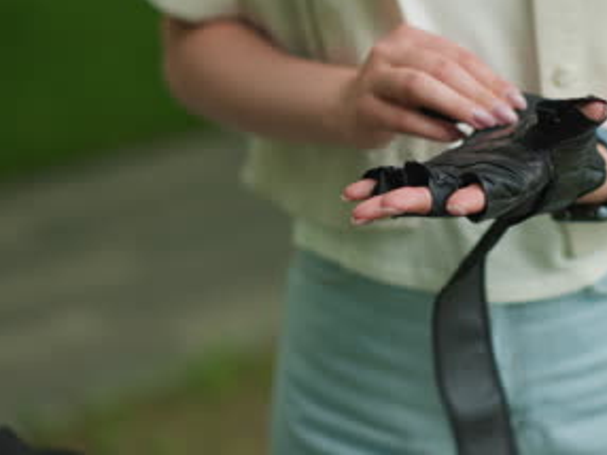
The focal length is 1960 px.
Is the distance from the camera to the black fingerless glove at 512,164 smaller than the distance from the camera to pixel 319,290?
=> yes
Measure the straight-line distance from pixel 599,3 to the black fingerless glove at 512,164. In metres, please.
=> Best guess: 0.213m.
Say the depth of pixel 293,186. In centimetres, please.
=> Its depth is about 146.8cm.
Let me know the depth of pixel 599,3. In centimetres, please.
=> Looks like 135.9cm.
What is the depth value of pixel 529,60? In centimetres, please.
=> Pixel 529,60 sits about 137.5cm away.
